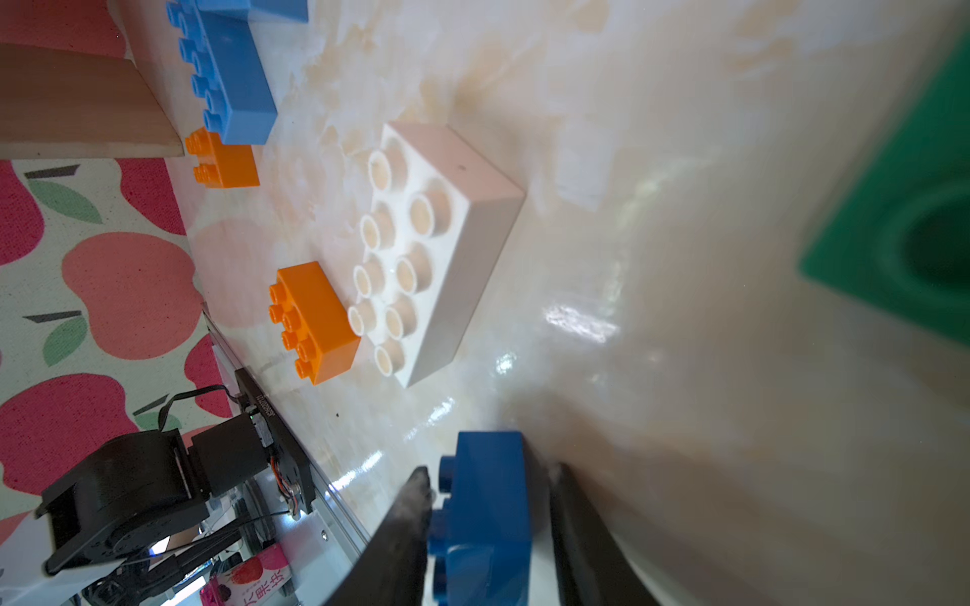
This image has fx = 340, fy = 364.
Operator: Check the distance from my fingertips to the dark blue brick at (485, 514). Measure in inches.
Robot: ~0.6 inches.
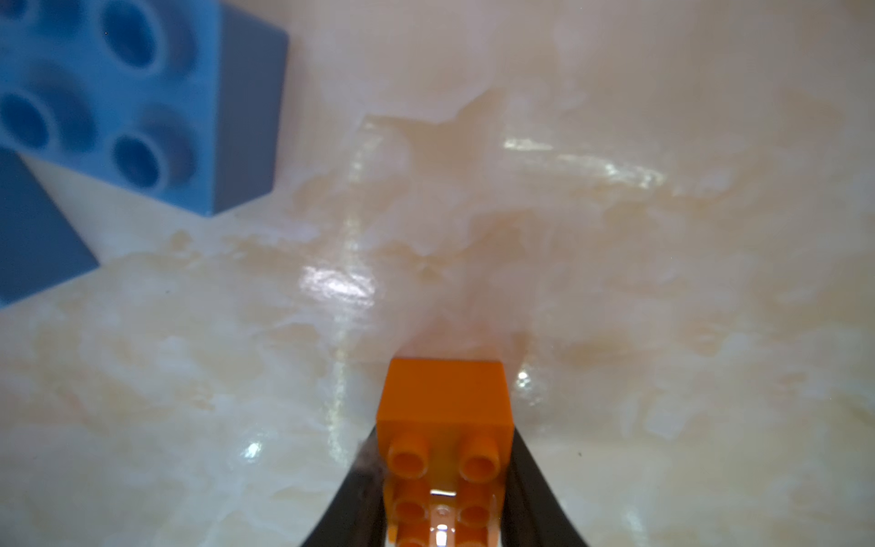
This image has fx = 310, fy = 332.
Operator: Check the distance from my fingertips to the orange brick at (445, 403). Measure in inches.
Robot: ~1.2 inches.
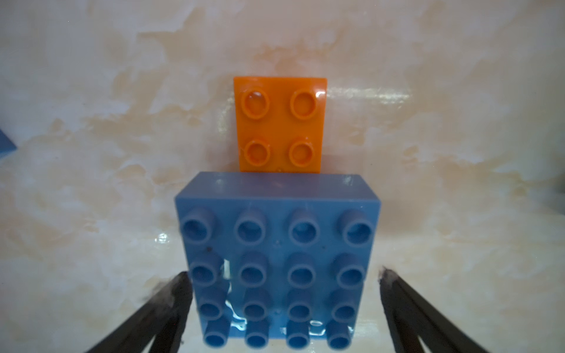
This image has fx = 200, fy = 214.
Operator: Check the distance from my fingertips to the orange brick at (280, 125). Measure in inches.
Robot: ~2.8 inches.
